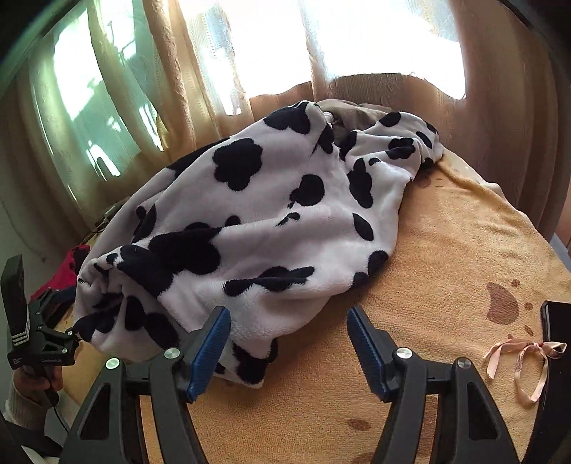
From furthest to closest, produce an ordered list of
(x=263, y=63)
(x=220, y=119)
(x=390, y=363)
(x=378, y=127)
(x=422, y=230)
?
(x=220, y=119) > (x=263, y=63) > (x=378, y=127) > (x=422, y=230) > (x=390, y=363)

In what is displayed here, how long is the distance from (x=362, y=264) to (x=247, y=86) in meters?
0.49

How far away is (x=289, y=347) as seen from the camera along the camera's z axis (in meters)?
0.15

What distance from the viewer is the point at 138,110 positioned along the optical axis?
15.72 inches

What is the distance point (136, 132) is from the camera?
1.457 feet

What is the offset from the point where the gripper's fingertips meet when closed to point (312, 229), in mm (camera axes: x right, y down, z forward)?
(17, -53, 34)

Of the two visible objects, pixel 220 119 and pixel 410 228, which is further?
pixel 220 119

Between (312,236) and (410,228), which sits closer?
(312,236)

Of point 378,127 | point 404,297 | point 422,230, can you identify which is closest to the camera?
point 404,297

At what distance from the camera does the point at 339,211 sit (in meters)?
0.18

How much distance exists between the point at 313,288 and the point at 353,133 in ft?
0.83

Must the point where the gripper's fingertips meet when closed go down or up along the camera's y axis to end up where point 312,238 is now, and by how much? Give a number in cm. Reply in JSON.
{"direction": "up", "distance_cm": 4.6}

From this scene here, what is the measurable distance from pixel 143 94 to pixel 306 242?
598 millimetres

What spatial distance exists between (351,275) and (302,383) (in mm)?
87

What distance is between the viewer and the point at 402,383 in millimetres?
58

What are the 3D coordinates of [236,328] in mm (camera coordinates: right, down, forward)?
(-31, 46, 123)

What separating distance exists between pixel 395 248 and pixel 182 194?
0.19m

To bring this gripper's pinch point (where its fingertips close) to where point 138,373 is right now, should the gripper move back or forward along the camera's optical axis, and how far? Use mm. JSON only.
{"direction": "back", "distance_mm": 68}

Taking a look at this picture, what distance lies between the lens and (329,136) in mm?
228

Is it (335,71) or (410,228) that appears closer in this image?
(410,228)

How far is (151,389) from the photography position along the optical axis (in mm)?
52

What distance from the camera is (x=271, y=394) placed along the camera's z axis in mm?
130

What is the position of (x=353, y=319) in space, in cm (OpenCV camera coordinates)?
(3.3, 3.4, 10.4)

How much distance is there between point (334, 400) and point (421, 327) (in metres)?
0.08

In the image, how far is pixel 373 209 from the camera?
0.679 feet

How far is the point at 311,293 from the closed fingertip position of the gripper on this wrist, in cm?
1.8

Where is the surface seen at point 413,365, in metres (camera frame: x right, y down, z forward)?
(0.046, 0.042, 0.063)
